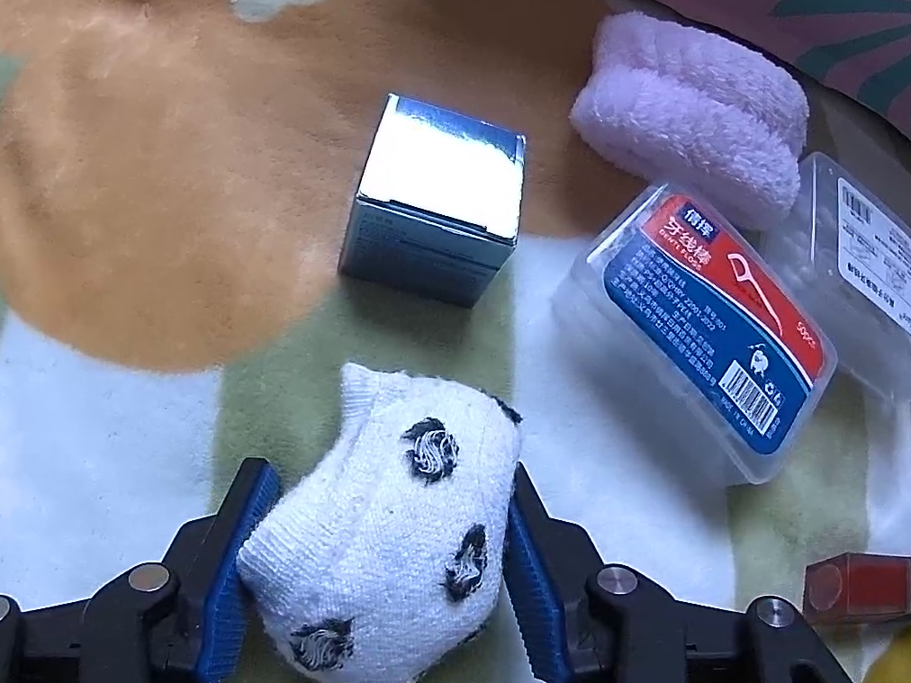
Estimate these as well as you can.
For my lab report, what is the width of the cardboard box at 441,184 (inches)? I'd put it at 1.4 inches.
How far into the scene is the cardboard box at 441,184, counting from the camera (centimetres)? 12.1 centimetres, roughly.
